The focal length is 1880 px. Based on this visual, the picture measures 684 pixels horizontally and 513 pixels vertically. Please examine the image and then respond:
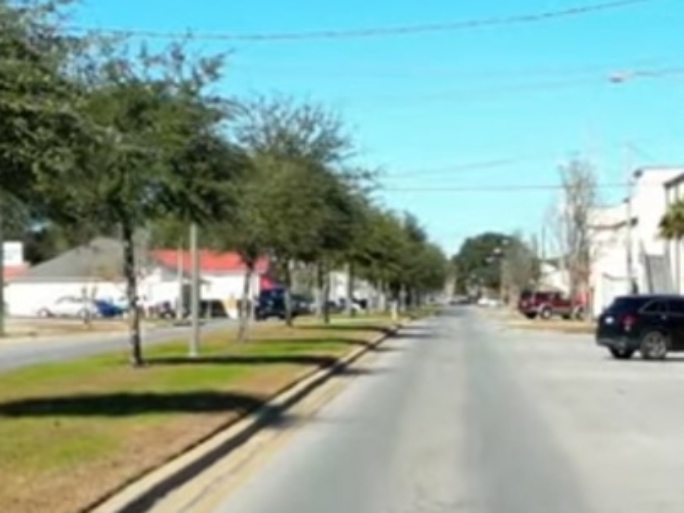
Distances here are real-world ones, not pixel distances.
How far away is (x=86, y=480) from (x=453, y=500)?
305cm

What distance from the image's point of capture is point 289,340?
54520 millimetres

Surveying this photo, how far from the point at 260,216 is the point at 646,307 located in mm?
12576

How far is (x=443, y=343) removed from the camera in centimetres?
5891

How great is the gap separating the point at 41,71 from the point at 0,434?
4.01 metres

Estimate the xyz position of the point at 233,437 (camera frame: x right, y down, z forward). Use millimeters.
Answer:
(-1234, 2081, 21524)

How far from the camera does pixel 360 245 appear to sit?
7062 cm

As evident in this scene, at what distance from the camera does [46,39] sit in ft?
70.0

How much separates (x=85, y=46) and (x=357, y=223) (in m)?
40.9

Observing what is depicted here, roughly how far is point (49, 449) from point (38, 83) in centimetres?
453

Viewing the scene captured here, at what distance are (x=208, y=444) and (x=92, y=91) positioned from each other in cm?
723

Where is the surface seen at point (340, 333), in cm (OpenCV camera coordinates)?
(-5, 258, 6306)

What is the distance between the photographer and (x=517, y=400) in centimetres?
2925

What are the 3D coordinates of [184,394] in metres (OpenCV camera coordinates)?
(-2.31, 2.03, 27.70)

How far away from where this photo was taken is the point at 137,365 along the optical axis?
36.2m

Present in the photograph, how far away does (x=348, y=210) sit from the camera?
60.2 metres

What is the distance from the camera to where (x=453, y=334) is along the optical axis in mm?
69967

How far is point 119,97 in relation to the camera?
119ft
